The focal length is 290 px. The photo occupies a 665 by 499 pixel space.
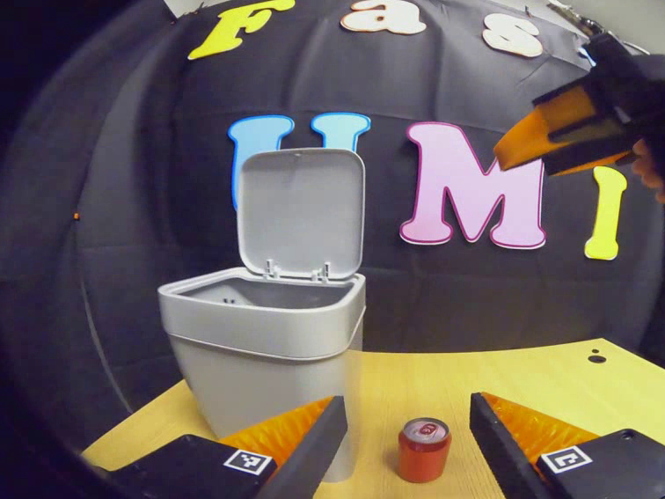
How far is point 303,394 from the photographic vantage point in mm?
231

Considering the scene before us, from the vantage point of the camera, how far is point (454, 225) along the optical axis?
0.571m

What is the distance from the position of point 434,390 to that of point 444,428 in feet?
0.857

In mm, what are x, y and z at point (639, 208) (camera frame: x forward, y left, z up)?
(459, -912, 171)

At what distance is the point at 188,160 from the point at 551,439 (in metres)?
0.808

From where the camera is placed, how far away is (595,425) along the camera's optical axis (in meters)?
0.229

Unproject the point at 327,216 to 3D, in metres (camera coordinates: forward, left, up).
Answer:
(0.404, 0.008, 0.054)

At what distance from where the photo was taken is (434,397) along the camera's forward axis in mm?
460

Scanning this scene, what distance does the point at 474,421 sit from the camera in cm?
10.5

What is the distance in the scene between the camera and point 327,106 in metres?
0.568

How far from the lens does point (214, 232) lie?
2.198 feet

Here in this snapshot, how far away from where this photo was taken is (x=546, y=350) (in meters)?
0.560

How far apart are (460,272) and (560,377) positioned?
1.279 feet

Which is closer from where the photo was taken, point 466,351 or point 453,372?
point 453,372

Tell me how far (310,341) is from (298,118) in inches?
21.79

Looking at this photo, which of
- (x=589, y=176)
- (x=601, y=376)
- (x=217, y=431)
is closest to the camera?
(x=217, y=431)

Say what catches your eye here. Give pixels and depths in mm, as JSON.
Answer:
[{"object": "wooden table", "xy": [549, 377], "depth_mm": 436}, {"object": "grey garbage bin", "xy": [267, 350], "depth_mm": 226}, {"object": "pop can", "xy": [424, 450], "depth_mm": 232}]

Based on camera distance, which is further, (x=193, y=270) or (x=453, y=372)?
(x=193, y=270)
